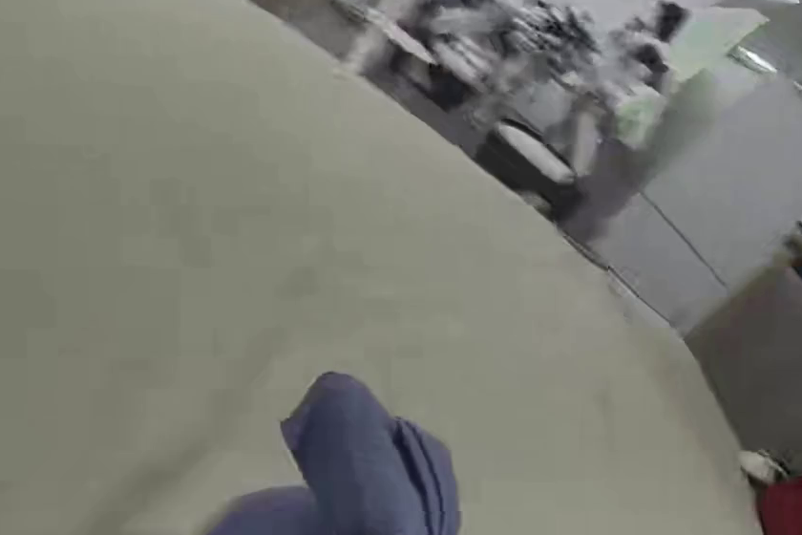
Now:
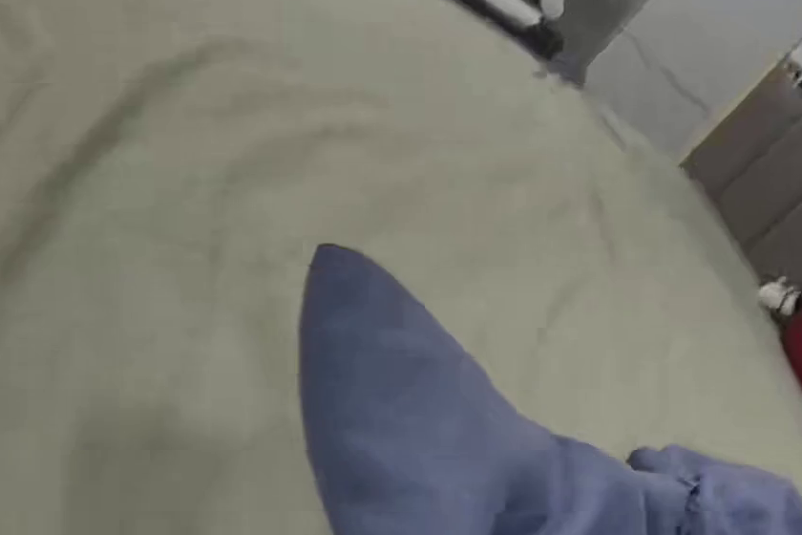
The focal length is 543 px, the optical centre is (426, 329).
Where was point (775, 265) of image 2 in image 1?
[758, 436]
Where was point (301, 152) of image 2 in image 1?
[395, 353]
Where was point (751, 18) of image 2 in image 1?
[766, 186]
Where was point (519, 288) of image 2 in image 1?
[539, 468]
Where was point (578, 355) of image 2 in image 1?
[577, 523]
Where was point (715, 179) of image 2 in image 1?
[712, 354]
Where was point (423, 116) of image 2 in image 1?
[476, 314]
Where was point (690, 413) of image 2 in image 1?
out of view
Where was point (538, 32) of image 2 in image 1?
[566, 186]
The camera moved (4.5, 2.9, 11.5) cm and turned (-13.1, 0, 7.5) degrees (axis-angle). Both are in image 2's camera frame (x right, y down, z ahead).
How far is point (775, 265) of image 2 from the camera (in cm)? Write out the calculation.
Match in image 1: (758, 436)
Lens distortion: too large to triangulate
Depth by eye ≈ 95.7 cm
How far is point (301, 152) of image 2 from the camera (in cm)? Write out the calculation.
Match in image 1: (395, 353)
Lens distortion: too large to triangulate
Depth by eye ≈ 29.8 cm
